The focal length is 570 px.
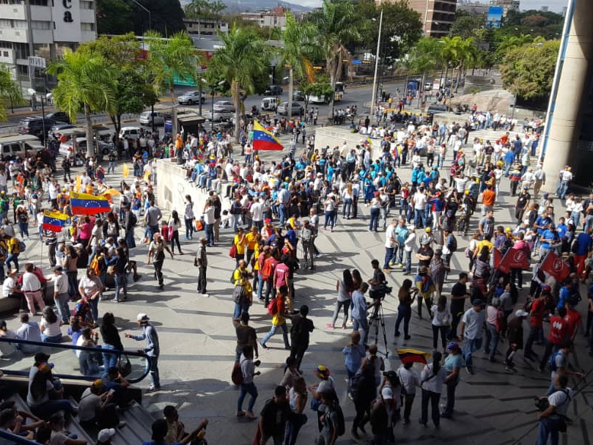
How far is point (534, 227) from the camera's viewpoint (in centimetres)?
1653

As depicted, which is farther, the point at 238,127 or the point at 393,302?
the point at 238,127

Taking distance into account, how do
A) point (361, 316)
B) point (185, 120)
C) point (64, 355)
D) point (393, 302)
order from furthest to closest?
point (185, 120), point (393, 302), point (361, 316), point (64, 355)

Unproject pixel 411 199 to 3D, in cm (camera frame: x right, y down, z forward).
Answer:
(380, -75, 1919)

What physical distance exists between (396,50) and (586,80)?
58.5 meters

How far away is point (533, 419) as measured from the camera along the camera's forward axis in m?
9.76

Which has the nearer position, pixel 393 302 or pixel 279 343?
pixel 279 343

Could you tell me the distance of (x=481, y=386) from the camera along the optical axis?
1058cm

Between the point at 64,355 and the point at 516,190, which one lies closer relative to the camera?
the point at 64,355

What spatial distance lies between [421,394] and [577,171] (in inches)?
739

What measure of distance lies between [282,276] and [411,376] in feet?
13.6

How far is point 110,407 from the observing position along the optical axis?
7699mm

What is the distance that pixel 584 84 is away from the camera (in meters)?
23.7

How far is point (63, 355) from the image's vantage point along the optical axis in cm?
841

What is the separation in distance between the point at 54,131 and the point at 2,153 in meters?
6.55

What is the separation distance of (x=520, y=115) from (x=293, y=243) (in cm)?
4070

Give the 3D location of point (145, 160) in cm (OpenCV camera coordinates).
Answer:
(-861, -351, 3211)

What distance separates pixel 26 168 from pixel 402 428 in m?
25.0

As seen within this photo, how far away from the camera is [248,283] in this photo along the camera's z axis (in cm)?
1159

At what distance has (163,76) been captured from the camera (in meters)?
37.2

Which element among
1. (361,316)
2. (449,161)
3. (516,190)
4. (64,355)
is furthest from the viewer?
(449,161)

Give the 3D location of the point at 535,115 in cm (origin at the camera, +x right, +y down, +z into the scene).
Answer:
(1954, -878, 4804)

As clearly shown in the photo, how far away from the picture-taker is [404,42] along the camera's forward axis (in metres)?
80.2
